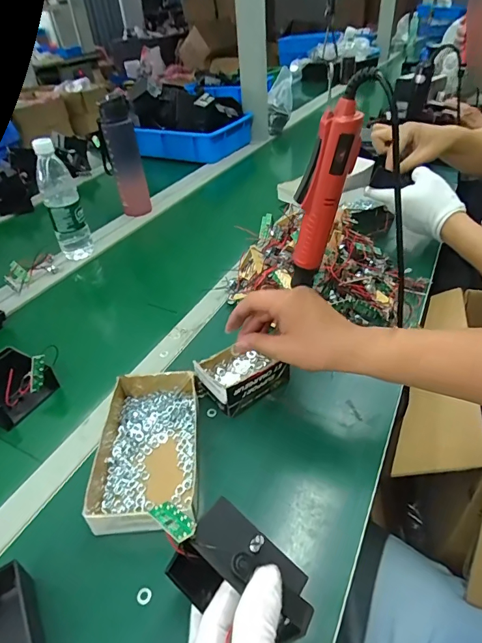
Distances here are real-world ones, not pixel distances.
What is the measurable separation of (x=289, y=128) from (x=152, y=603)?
5.021 ft

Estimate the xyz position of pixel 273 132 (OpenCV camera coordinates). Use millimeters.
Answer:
(116, -678, 1452)

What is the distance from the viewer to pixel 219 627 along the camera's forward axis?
10.32 inches

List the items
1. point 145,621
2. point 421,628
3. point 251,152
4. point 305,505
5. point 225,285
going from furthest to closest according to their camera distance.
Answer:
point 251,152
point 225,285
point 421,628
point 305,505
point 145,621

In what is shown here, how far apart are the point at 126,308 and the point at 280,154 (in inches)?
33.90

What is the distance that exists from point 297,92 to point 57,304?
2.003 meters

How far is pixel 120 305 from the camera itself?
1018 mm

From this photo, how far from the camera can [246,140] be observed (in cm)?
138.2

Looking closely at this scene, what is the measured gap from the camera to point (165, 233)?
1.268 metres

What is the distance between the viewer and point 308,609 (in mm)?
255

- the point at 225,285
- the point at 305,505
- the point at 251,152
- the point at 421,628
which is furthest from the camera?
the point at 251,152

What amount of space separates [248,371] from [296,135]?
128.1cm

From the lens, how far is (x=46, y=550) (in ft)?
1.241

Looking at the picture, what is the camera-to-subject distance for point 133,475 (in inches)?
17.12

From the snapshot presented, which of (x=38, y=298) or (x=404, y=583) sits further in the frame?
(x=38, y=298)

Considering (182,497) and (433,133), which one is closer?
(182,497)

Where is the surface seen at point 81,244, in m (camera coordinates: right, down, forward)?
(-0.325, -0.156, 0.824)

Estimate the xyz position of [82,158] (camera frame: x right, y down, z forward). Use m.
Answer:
(-0.486, -0.500, 1.238)

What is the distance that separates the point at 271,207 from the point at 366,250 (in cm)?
92.2

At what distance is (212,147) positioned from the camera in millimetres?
1249

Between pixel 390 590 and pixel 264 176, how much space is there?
1303mm

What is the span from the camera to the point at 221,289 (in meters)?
0.690
